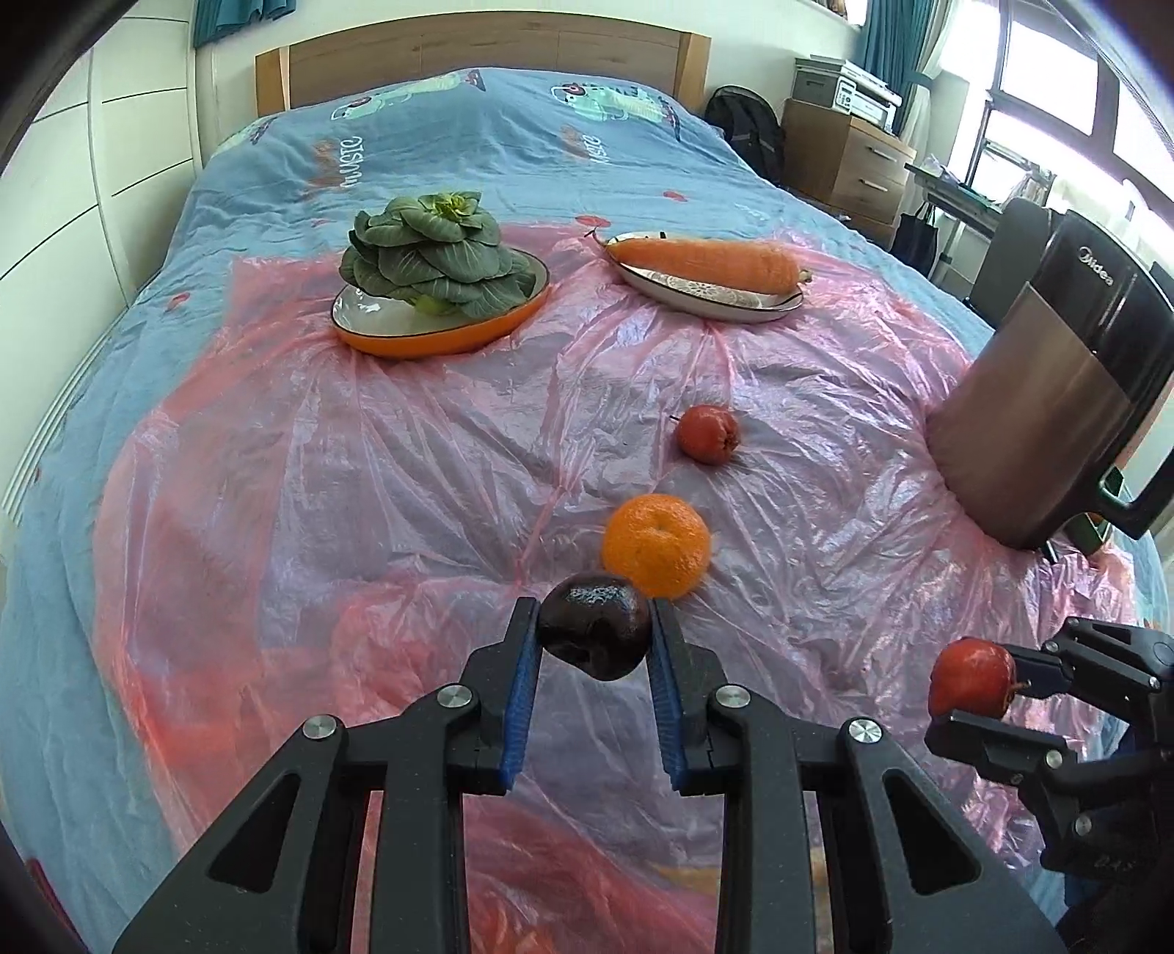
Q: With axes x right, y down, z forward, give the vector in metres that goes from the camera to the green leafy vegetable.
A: [-0.105, -0.165, 0.253]
